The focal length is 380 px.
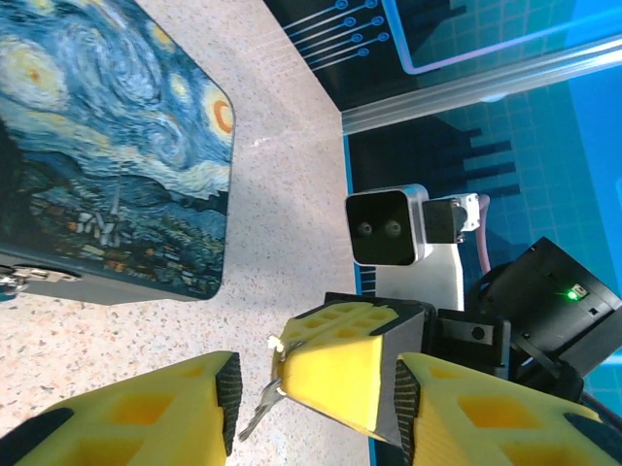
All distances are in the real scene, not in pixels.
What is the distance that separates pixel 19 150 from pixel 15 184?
1.1 centimetres

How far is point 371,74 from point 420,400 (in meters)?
0.712

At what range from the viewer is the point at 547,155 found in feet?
2.174

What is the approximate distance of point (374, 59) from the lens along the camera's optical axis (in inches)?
26.04

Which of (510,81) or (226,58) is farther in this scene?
(510,81)

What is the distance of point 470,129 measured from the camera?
2.386 feet

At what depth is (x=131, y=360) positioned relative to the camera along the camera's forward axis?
23.1 centimetres

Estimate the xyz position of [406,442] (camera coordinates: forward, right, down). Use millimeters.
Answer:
(82, 21, 46)

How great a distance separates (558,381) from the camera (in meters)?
0.218

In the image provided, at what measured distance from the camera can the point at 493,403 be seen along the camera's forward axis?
6.8 centimetres

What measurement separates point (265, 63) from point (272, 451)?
439mm

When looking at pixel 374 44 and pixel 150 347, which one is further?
pixel 374 44

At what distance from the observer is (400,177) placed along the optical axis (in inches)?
30.19

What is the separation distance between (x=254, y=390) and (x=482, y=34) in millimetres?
637

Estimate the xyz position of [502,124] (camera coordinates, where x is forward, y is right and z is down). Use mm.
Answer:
(704, 360, -202)

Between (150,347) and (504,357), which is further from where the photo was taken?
(150,347)

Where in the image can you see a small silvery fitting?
[12, 282]

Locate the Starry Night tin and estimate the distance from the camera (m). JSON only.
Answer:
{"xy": [107, 155], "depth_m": 0.148}

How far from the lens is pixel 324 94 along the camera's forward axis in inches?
26.86
